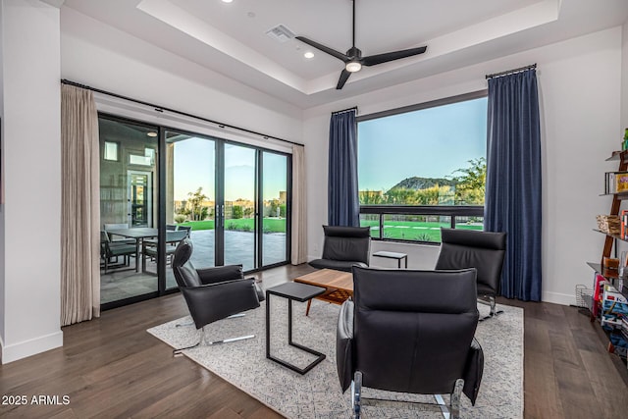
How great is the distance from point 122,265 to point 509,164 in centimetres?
503

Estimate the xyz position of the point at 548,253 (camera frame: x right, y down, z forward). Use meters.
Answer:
(2.93, 0.55, 3.67)

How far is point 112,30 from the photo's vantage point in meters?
3.27

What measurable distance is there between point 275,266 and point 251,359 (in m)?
3.24

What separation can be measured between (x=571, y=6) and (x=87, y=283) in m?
5.62

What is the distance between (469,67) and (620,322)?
346cm

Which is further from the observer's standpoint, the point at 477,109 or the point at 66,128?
the point at 477,109

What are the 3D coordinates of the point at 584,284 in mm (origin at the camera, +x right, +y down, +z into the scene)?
(3202, 883, 3469)

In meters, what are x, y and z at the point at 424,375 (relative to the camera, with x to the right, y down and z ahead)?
(0.54, 0.82, 1.44)

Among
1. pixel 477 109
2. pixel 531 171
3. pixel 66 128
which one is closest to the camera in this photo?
pixel 66 128

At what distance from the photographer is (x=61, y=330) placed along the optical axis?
2.68 metres

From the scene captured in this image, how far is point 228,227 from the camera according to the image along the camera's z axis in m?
4.71

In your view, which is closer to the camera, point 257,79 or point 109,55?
point 109,55

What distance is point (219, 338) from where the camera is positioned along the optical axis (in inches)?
105

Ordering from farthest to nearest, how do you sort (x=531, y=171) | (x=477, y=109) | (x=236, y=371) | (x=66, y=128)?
1. (x=477, y=109)
2. (x=531, y=171)
3. (x=66, y=128)
4. (x=236, y=371)

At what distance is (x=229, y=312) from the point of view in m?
2.51

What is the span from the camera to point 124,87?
3379mm

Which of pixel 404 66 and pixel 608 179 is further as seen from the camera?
pixel 404 66

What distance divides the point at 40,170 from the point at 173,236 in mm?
1753

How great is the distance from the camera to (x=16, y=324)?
229 centimetres

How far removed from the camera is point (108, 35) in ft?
10.6

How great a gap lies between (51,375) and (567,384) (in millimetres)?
3611

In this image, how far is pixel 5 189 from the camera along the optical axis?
7.34ft
